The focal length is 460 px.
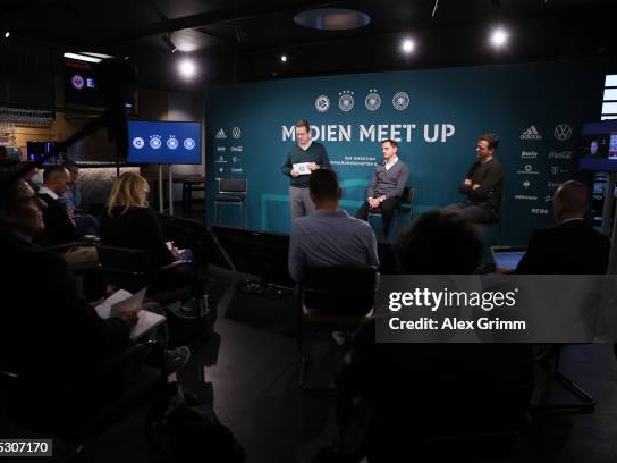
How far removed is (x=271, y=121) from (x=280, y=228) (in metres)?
1.79

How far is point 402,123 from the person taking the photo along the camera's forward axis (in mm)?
6815

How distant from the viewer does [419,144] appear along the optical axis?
6.73 meters

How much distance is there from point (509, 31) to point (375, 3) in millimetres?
2590

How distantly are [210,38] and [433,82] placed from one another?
4.99 meters

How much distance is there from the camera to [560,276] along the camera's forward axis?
2.37 meters

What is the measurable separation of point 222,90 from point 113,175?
7.75 feet

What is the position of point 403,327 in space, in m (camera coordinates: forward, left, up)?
(1.35, -0.28, -0.28)

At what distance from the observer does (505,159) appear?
6201 millimetres

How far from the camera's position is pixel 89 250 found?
10.7ft

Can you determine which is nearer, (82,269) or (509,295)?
(509,295)

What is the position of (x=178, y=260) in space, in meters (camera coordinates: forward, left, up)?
(3.53, 0.98, -0.22)

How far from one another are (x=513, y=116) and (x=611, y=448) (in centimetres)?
484

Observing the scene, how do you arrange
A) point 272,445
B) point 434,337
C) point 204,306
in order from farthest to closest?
1. point 204,306
2. point 272,445
3. point 434,337

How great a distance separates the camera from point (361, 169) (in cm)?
717

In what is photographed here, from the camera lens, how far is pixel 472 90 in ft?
20.8

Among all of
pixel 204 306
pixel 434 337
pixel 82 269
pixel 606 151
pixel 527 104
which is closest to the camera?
pixel 434 337

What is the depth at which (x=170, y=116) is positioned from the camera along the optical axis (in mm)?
11864

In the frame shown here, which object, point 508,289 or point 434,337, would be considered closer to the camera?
point 434,337

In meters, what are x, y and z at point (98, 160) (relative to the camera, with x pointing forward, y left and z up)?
(10.52, 4.75, 1.60)

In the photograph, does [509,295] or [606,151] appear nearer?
[509,295]

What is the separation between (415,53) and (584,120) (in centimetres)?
408

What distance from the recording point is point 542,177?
5998 mm
